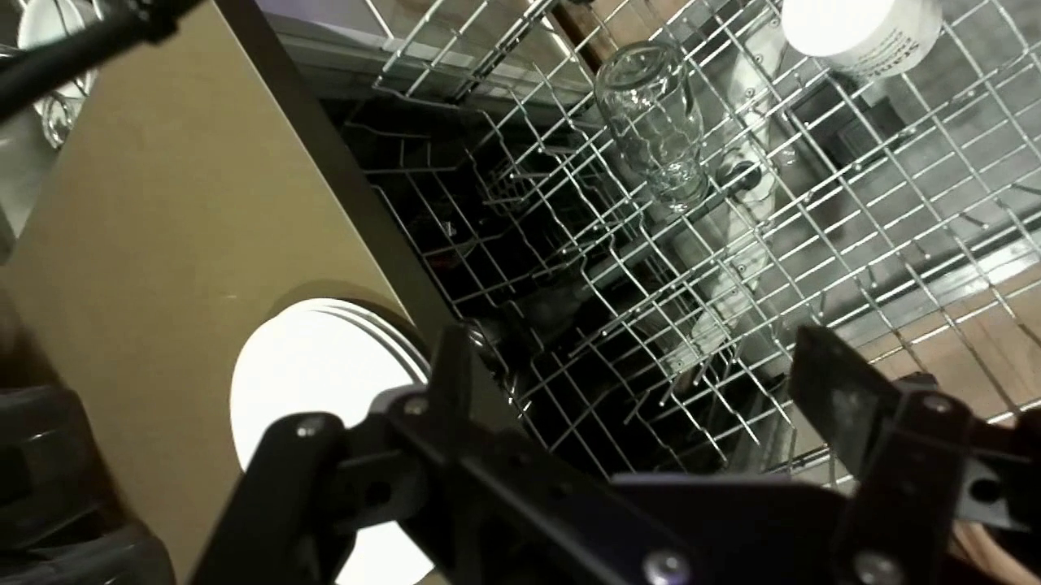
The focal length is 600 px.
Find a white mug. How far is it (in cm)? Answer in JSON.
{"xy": [862, 33], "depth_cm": 42.2}
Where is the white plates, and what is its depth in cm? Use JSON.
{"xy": [317, 374], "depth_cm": 40.7}
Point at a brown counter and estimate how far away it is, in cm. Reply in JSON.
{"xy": [188, 195], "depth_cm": 48.3}
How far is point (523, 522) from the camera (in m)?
0.082
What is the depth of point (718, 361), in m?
0.653
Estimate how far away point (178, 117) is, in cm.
46.7
